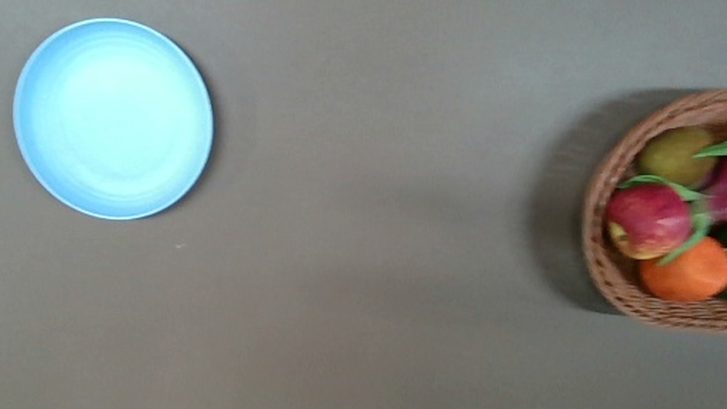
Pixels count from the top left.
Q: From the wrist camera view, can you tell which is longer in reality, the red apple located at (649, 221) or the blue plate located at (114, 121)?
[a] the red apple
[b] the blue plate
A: [b]
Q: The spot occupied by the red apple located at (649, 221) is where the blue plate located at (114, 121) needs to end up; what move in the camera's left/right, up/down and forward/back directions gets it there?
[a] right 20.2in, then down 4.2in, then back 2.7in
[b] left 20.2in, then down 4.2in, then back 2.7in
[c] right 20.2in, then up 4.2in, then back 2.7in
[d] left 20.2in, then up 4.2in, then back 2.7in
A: [a]
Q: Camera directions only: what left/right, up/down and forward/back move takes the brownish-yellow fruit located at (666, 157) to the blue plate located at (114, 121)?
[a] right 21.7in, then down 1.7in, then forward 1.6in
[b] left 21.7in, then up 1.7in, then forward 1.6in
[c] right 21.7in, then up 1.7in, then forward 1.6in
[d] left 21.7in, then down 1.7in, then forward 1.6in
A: [b]
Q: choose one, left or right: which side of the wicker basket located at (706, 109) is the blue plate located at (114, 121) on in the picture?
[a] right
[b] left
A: [b]
